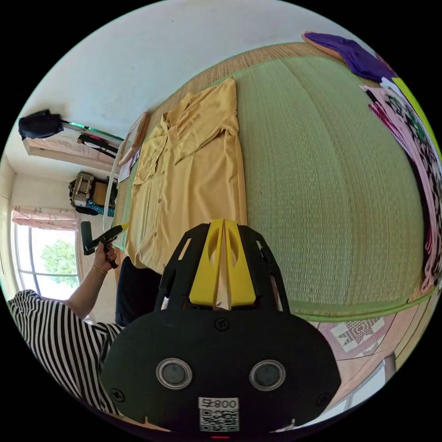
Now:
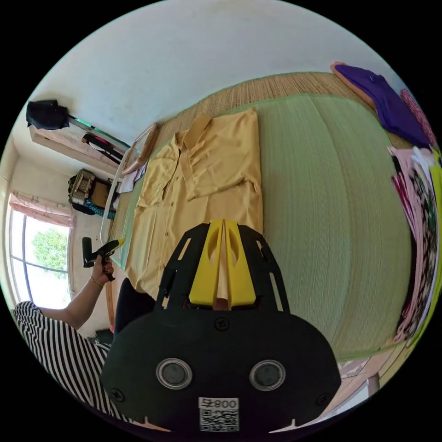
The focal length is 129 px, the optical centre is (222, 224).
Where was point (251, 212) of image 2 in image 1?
[229, 152]
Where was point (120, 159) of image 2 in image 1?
[116, 152]
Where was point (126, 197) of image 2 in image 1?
[124, 184]
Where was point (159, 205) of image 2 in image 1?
[153, 177]
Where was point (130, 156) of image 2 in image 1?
[124, 147]
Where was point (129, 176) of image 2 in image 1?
[125, 164]
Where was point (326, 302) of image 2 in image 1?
[327, 232]
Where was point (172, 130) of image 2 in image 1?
[161, 113]
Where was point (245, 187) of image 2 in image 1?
[224, 135]
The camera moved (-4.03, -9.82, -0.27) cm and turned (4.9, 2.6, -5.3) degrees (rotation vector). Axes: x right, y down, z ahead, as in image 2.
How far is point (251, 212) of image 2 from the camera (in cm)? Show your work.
Match in image 1: (229, 152)
Lens distortion: too large to triangulate
Estimated depth ≈ 25.1 cm
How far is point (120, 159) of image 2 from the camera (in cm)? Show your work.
Match in image 1: (116, 152)
Lens distortion: too large to triangulate
Estimated depth ≈ 86.6 cm
